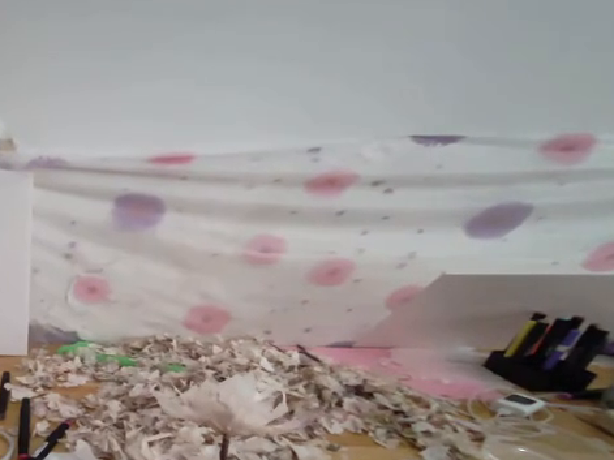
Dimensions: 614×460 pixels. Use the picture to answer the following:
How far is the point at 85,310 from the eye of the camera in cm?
73.2

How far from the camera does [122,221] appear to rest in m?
0.725

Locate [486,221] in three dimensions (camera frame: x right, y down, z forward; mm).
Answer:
(279, 0, 988)

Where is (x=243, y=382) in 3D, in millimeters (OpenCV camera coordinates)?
(-24, 104, 219)

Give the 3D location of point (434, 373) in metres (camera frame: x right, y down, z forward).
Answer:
(0.234, 0.356, 0.906)

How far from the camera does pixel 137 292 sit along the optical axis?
0.767m

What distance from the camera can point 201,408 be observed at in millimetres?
217

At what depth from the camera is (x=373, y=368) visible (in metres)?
0.873

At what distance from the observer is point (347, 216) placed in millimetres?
873

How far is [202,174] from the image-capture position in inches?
30.20

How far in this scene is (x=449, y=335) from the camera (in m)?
1.031

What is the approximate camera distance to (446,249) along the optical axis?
0.977 meters
